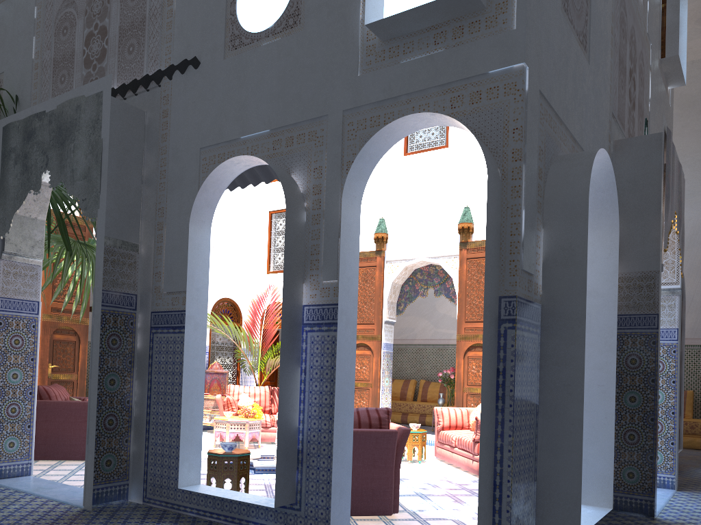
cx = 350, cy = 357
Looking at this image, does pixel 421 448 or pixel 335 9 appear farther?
pixel 421 448

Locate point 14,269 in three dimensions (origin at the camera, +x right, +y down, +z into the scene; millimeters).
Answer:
(-2247, -586, 4013)

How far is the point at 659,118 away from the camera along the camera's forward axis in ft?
17.4

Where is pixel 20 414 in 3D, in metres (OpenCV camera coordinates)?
(-2.23, 0.39, 4.05)

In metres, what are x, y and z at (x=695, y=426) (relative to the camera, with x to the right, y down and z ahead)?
(4.21, 0.85, 7.33)

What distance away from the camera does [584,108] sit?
305 cm

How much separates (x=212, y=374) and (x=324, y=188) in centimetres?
598

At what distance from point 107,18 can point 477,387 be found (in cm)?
518

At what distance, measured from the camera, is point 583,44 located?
120 inches

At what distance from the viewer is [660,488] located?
4489 mm

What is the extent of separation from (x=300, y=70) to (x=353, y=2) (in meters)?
0.38

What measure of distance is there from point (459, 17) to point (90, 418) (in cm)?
266

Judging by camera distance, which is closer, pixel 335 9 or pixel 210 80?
pixel 335 9

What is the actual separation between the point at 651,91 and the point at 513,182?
139 inches

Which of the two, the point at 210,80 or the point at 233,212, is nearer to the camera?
the point at 210,80

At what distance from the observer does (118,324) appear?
3.44m

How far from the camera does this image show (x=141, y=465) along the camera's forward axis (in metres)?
3.48

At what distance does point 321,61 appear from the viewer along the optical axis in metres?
2.83

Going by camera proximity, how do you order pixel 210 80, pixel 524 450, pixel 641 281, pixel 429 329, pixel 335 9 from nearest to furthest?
pixel 524 450
pixel 335 9
pixel 210 80
pixel 641 281
pixel 429 329

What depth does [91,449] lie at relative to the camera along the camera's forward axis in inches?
128

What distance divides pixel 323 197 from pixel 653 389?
7.50ft

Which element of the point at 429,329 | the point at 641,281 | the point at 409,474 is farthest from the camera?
the point at 429,329

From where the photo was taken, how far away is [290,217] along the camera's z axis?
2.75 m
